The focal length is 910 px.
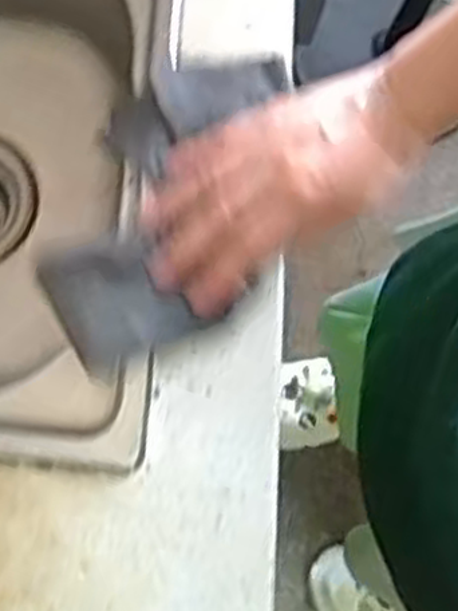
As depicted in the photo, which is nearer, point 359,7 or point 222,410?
point 222,410

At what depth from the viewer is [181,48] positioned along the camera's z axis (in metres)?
0.55

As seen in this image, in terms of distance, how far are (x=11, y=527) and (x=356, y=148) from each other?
272mm

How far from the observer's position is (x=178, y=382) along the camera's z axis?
0.52 meters

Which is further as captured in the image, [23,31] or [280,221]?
[23,31]

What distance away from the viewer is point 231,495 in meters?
0.51

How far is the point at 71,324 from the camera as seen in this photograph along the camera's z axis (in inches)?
19.40

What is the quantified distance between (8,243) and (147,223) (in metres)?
0.23

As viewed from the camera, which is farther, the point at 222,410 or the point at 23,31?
the point at 23,31

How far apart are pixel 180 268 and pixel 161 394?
0.07 metres

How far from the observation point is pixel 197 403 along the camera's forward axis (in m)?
0.51

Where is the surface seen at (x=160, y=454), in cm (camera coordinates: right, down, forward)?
(-3.8, 7.9, 50.8)

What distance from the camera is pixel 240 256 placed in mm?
506

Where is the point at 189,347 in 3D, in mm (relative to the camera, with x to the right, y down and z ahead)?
(-23, 22, 516)

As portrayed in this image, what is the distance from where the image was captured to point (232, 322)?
0.52 m

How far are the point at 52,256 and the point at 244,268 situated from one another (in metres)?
0.11

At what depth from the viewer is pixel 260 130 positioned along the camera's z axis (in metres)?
0.51

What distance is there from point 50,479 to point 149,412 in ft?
0.21

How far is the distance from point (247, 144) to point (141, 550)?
0.22 metres

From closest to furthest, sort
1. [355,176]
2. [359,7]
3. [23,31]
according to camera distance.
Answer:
1. [355,176]
2. [23,31]
3. [359,7]

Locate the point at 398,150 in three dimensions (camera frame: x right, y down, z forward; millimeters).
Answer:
(91, -84, 498)

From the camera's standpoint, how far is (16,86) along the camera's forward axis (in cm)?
70.2

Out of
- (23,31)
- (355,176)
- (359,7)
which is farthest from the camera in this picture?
(359,7)
